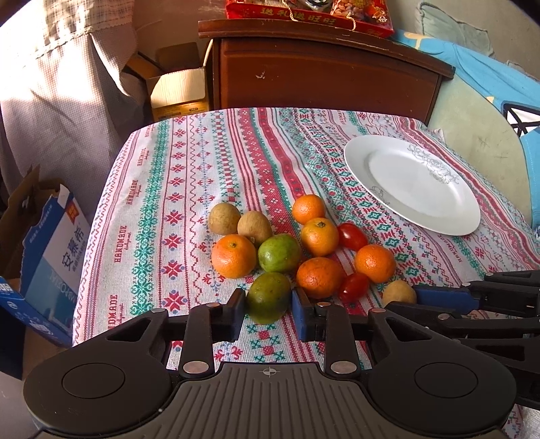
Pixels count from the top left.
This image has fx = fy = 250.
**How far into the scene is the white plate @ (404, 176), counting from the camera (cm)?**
Estimated at 29.4 centimetres.

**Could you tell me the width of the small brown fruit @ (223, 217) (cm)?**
2.5 centimetres or so.

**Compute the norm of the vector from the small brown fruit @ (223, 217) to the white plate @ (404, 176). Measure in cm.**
I get 24.3 centimetres.

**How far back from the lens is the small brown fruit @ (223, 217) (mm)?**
The camera is 194 millimetres from the small brown fruit @ (223, 217).

